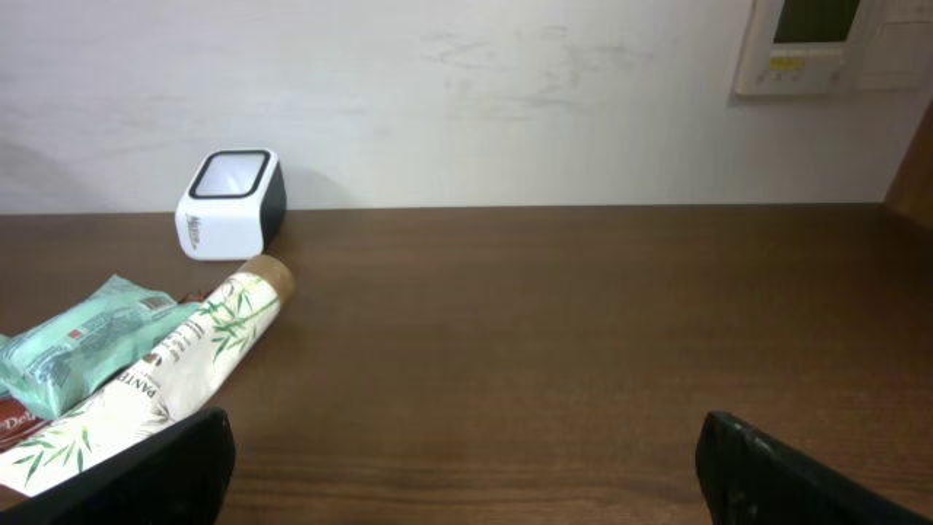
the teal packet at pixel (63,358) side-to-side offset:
24.5 centimeters to the left.
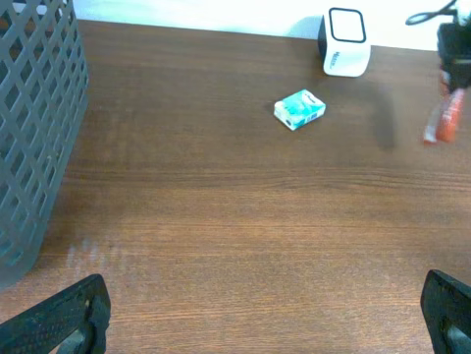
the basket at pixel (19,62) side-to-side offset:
21.9 centimeters to the left.
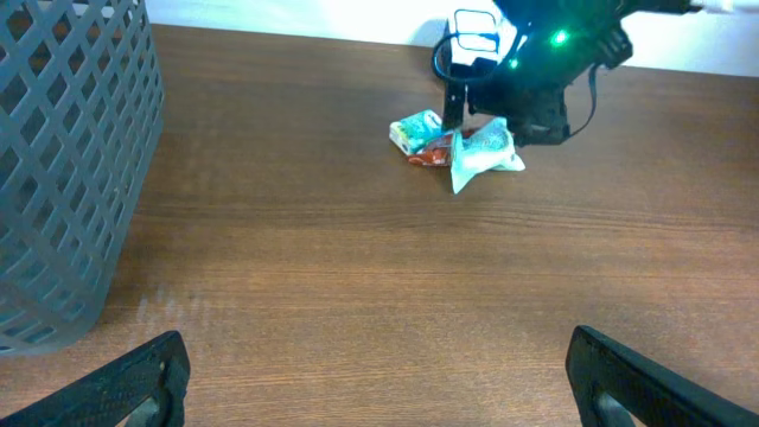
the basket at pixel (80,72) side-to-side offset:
21.8 centimeters to the left.
